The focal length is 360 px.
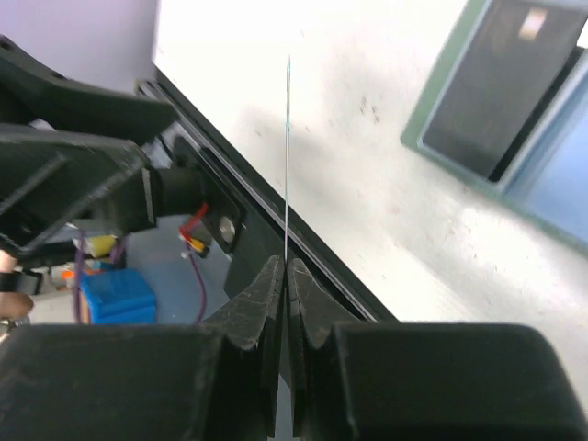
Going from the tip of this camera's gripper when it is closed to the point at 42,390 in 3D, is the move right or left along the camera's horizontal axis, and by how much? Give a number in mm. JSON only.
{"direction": "left", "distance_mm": 18}

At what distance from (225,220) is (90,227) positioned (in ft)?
0.475

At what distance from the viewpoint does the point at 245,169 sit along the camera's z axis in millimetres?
405

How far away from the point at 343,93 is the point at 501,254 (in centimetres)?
16.3

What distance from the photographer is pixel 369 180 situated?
27.3 cm

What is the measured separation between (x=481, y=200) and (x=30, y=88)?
275 mm

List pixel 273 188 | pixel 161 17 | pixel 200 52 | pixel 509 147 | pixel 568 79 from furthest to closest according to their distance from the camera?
pixel 161 17
pixel 200 52
pixel 273 188
pixel 509 147
pixel 568 79

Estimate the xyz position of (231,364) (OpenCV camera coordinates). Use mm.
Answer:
(-7, 17, 43)

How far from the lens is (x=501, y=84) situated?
18.7 centimetres

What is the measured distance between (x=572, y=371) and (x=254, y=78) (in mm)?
343

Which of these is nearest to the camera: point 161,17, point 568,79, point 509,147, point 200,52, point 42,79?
point 568,79

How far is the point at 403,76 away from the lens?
241mm

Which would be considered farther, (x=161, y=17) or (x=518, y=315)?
(x=161, y=17)

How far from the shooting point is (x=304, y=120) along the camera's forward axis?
0.321m

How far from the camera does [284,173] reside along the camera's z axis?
1.152 ft

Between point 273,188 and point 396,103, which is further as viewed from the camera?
point 273,188

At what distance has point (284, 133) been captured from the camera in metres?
0.345

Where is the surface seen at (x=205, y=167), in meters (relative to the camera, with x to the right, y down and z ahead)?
(-0.111, -0.066, 0.462)

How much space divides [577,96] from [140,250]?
730mm

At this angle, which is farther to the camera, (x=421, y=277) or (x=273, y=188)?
(x=273, y=188)

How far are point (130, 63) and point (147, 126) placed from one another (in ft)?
1.563

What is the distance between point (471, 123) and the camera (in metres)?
0.201

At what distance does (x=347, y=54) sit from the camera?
0.903ft

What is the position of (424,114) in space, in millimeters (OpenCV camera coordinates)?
(83, -66, 227)

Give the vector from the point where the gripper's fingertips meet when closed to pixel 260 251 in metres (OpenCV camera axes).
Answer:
(-0.031, 0.016, 0.246)

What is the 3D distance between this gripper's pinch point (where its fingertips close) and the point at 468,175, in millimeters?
127

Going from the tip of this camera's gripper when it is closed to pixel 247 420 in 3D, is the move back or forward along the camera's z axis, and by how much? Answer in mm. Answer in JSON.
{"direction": "back", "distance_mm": 92}
